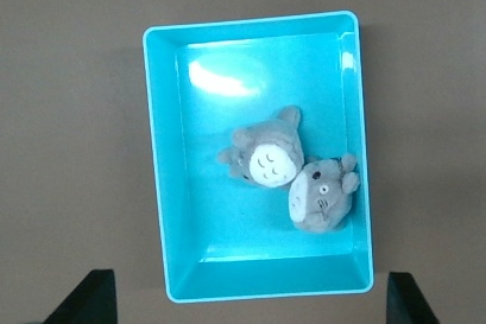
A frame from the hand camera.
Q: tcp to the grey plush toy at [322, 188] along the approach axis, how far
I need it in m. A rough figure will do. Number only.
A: 0.38
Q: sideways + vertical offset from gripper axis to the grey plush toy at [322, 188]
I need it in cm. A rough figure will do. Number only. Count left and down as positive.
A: -6, 5
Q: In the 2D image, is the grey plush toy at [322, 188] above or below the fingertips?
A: above
